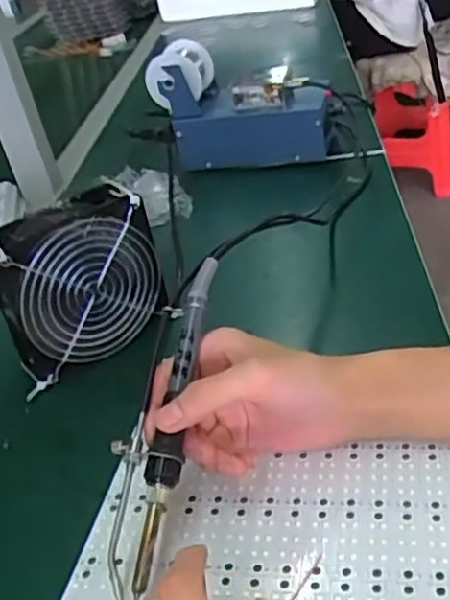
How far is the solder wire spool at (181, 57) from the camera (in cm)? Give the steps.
Edges: (153, 101), (208, 51)
Actual span ~ 8.7 cm
Apparent span = sqrt((208 - 153)**2 + (101 - 51)**2) = 74 px
Focal length ~ 700 px
Distance from the camera = focal length * actual span / apparent span = 700 * 8.7 / 74 = 82.3 cm
